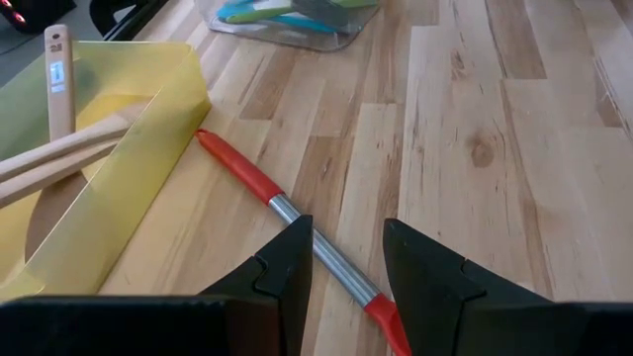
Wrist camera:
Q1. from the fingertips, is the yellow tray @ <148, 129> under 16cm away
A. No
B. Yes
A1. A

